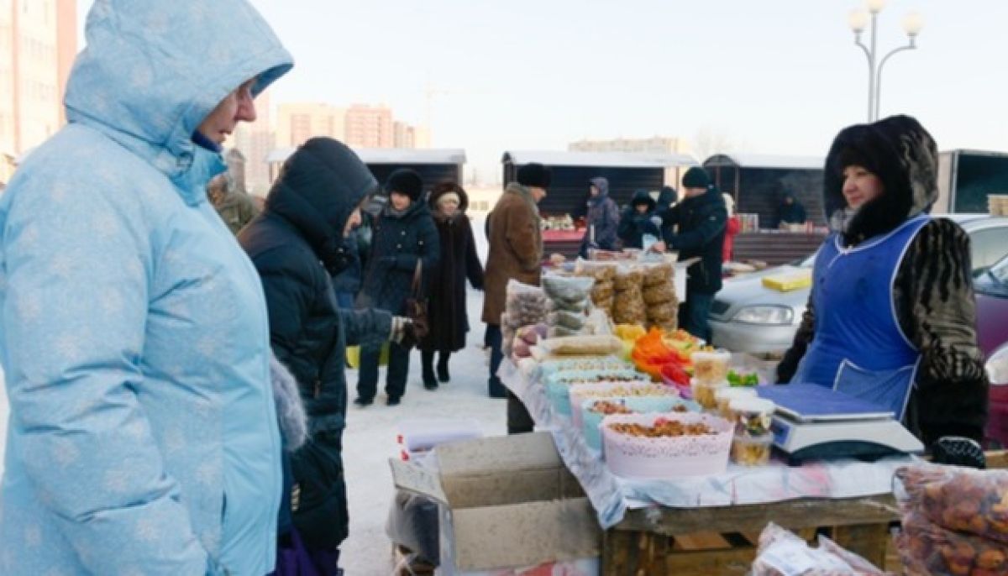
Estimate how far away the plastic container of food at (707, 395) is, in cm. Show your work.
Endpoints: (691, 385), (727, 385)
Actual size ~ 11.6 cm
Size in the image = 727 - 691 = 36 px
Focal length ~ 870 px
Depth = focal length * actual size / size in the image = 870 * 11.6 / 36 = 280.3 cm
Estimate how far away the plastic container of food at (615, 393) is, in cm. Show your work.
Endpoints: (572, 415), (677, 390)
Actual size ~ 37.0 cm
Size in the image = sqrt((677 - 572)**2 + (415 - 390)**2) = 108 px
Depth = focal length * actual size / size in the image = 870 * 37.0 / 108 = 298.1 cm
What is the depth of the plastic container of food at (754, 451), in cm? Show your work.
Endpoints: (731, 450), (770, 450)
Actual size ~ 10.8 cm
Size in the image = 770 - 731 = 39 px
Depth = focal length * actual size / size in the image = 870 * 10.8 / 39 = 240.9 cm
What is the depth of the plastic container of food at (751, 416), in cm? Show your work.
Endpoints: (729, 408), (774, 408)
Actual size ~ 12.4 cm
Size in the image = 774 - 729 = 45 px
Depth = focal length * actual size / size in the image = 870 * 12.4 / 45 = 239.7 cm
